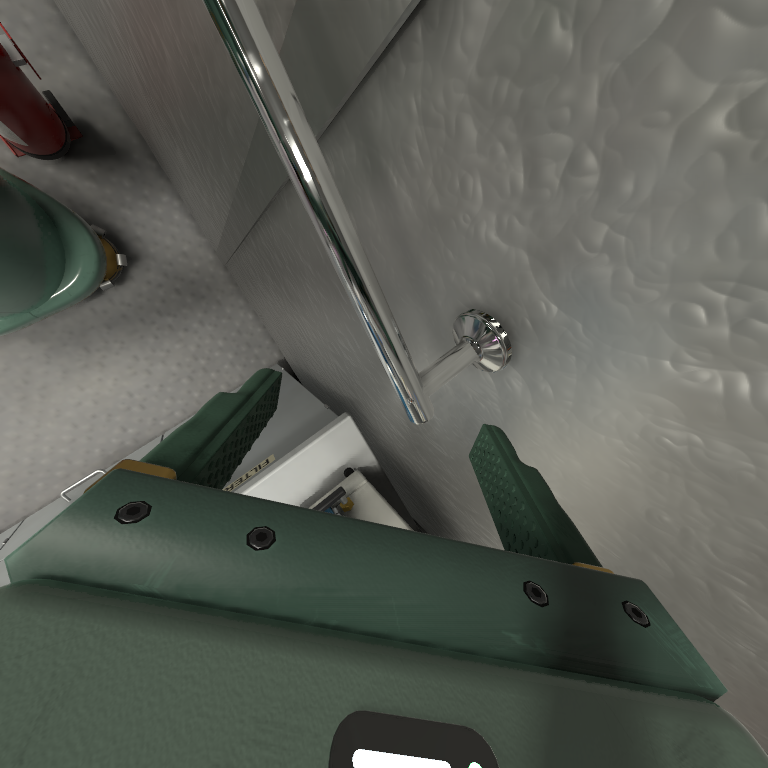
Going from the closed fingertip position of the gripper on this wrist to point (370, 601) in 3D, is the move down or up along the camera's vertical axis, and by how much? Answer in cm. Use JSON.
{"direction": "down", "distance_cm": 1.8}

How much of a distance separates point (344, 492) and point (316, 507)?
2.17 inches

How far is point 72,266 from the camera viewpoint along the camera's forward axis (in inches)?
33.07

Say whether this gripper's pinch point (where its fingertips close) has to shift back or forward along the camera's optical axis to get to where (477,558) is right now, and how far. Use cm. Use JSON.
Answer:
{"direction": "back", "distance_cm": 9.0}

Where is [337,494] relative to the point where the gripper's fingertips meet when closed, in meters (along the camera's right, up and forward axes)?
(-0.083, -0.185, 0.426)

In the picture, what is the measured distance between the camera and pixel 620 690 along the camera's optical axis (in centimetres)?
4.8

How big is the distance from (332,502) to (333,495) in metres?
0.012

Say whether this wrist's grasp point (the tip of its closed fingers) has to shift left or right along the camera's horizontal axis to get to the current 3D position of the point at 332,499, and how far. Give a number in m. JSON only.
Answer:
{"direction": "left", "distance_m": 0.091}

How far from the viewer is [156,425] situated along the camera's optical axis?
1237 millimetres

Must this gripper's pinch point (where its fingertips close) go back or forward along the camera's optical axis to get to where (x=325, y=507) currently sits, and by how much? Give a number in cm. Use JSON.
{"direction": "forward", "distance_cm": 41.8}

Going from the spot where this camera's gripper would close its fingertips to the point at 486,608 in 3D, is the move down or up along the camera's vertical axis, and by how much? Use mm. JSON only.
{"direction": "down", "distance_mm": 22}

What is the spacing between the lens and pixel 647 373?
15.5cm

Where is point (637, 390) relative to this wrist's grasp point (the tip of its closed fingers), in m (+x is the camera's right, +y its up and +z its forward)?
(0.131, 0.012, 0.011)

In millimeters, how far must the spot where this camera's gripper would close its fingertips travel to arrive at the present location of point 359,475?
543

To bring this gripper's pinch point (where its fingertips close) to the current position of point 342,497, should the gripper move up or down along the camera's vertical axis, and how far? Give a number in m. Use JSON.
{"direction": "down", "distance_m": 0.193}

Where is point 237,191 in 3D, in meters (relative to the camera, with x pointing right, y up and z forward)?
(-0.227, 0.299, 0.496)

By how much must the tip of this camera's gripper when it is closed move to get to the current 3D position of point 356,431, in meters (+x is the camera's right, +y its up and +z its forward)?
(-0.057, -0.085, 0.523)

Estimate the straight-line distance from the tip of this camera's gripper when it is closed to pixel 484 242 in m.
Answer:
0.121

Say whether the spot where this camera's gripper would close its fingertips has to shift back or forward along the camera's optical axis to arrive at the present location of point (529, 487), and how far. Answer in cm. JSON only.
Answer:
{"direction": "back", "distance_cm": 4.0}
